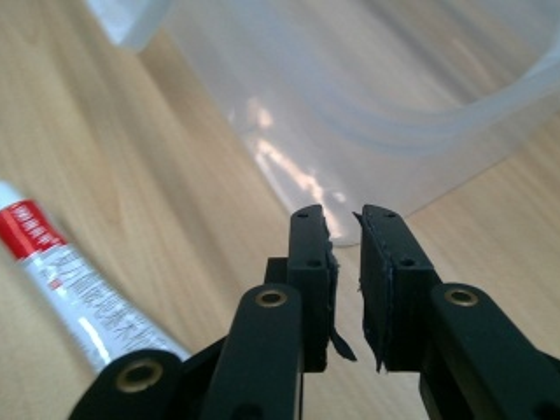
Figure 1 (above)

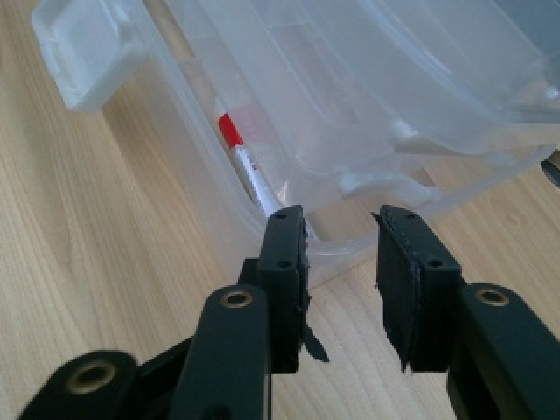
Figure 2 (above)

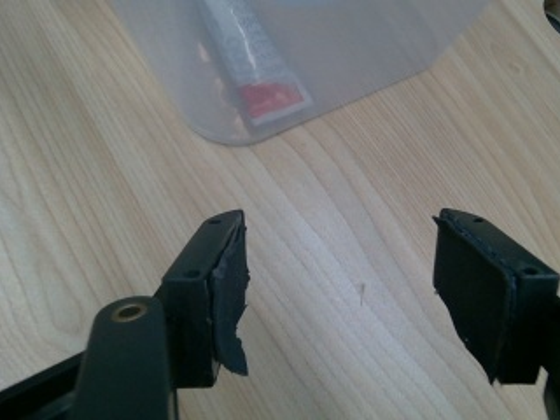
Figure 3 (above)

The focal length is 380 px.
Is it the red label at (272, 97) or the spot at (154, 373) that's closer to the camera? The spot at (154, 373).
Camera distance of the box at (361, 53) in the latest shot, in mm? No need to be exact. About 220 mm.
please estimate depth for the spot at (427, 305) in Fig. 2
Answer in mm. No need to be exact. About 74 mm.
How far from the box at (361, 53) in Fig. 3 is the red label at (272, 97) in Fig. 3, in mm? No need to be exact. About 67 mm.
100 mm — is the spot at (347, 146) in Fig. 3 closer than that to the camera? No.
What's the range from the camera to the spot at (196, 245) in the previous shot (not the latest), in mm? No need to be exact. About 229 mm.
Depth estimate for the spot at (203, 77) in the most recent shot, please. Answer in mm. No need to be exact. About 190 mm.
